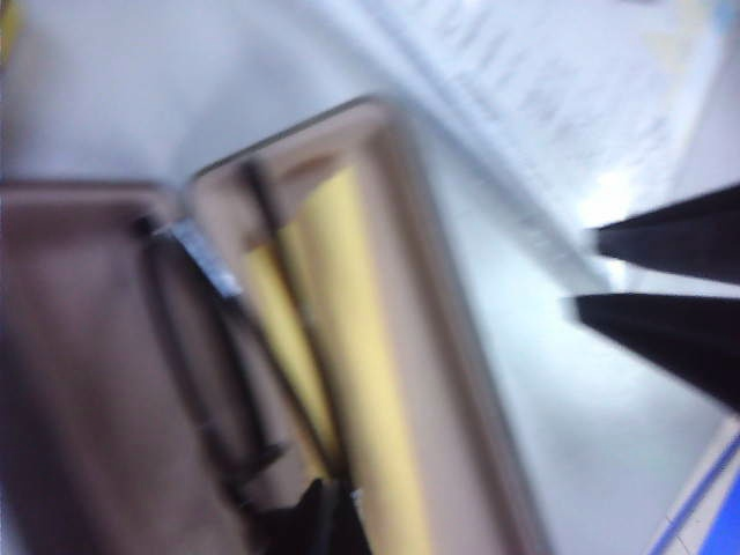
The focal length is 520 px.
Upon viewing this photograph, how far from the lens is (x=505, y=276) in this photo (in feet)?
0.664

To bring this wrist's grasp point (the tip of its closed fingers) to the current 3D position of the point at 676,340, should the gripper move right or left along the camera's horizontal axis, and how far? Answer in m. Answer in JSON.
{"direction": "right", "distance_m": 0.080}

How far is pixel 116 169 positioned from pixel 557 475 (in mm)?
192

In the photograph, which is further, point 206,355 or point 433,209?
point 433,209

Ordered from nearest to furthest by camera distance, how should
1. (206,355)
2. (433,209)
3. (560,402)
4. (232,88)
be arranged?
(206,355) → (232,88) → (433,209) → (560,402)

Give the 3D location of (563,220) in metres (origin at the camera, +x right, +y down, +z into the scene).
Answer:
(0.073, -0.023, 0.210)

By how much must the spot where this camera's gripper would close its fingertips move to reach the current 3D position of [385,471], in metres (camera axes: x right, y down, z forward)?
(0.011, 0.011, 0.039)

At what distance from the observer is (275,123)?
16.1 centimetres

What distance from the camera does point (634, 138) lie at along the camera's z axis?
229 mm

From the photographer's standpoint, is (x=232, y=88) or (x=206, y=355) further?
(x=232, y=88)

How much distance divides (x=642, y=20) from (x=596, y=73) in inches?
1.70

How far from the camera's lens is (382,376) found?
0.131 m

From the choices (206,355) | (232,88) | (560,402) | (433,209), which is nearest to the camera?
(206,355)

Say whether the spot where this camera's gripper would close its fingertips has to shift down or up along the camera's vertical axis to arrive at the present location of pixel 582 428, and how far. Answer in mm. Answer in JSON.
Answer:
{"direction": "down", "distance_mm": 24}

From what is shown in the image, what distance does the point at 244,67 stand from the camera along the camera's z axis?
0.514 feet

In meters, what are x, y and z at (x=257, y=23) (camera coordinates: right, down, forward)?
(-0.037, -0.077, 0.159)

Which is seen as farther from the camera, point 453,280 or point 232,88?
point 453,280

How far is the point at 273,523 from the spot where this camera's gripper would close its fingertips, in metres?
0.045

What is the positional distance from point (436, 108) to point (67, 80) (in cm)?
11.2

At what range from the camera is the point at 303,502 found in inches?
3.42

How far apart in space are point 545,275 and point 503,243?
0.025 meters

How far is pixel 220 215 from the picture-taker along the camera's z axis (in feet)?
0.430

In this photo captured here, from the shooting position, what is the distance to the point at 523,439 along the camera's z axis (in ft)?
0.667

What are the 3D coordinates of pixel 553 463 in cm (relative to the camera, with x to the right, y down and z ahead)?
(6.9, 7.4, 21.0)

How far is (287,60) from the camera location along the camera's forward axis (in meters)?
0.163

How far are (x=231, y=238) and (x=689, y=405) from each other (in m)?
0.234

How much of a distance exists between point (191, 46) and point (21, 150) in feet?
0.173
